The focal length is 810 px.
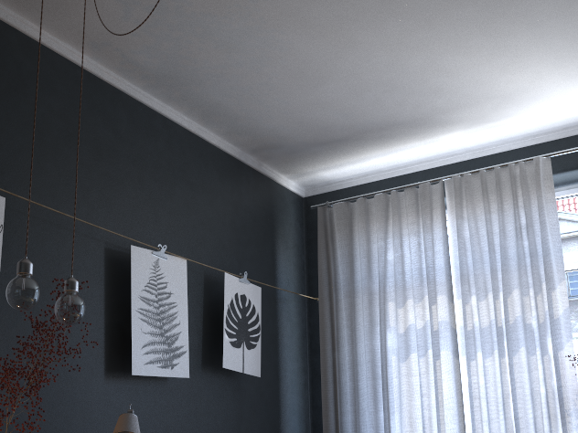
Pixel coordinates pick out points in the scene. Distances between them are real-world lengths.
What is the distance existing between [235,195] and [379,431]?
1761 millimetres

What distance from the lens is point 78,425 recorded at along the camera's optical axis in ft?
12.0

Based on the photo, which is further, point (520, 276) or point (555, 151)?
point (555, 151)

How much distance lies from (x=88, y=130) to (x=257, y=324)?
1615 mm

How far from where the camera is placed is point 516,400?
183 inches

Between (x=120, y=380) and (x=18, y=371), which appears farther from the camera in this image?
(x=120, y=380)

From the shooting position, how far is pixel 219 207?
503 cm

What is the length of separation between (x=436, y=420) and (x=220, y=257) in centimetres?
166

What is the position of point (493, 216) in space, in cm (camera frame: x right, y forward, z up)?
(126, 508, 0)

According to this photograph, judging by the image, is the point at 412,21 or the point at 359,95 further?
the point at 359,95

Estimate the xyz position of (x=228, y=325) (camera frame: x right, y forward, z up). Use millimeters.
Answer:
(-353, 4671, -635)

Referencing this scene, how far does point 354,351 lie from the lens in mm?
5304

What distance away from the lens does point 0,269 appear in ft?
11.3

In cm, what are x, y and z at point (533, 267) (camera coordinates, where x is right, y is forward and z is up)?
(143, 481, -30)

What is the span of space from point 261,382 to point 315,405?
63 centimetres

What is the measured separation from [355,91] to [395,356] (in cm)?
172

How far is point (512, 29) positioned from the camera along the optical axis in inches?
160

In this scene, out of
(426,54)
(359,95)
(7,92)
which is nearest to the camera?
(7,92)

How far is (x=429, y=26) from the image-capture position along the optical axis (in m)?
4.01

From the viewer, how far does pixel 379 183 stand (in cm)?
575

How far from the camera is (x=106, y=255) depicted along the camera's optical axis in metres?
4.04

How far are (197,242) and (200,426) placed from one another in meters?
1.06

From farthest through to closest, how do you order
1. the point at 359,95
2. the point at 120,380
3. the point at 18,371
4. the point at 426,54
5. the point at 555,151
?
the point at 555,151
the point at 359,95
the point at 426,54
the point at 120,380
the point at 18,371
